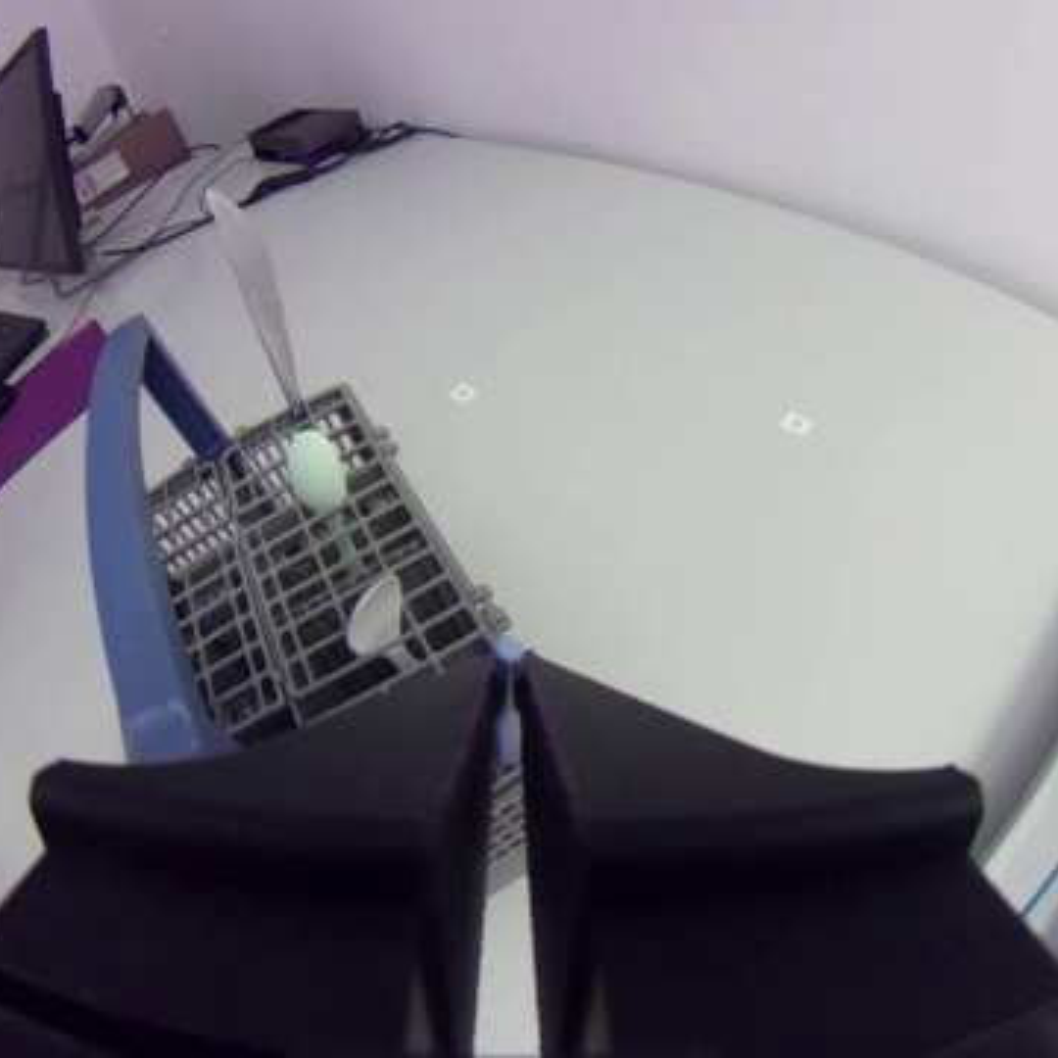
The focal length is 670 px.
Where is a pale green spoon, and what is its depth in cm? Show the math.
Location: (315, 465)
Endpoints: (299, 432), (352, 563)
Size in the image = √((352 - 299)² + (563 - 432)²) = 141 px
Actual size ≈ 5.6 cm
Depth = focal length × actual size / size in the image = 670 × 5.6 / 141 = 26.6 cm
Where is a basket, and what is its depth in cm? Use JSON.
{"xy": [274, 601], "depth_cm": 24.0}
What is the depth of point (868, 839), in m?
0.04
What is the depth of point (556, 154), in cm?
76.4
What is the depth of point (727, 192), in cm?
63.4
